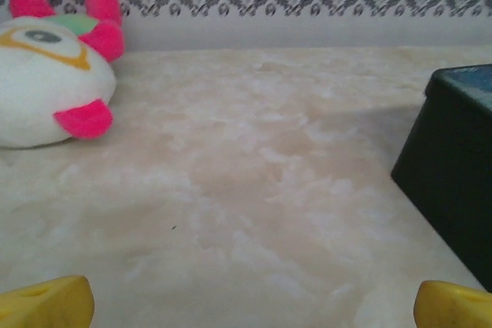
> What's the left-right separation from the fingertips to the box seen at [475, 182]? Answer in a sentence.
Centering the tool tip on the box seen at [475, 182] calls for a sideways translation of 5 inches right.
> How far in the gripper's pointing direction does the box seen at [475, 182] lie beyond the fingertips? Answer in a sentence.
Counting only the direction the gripper points, the box seen at [475, 182] is ahead of the jaw tips by 4 inches.
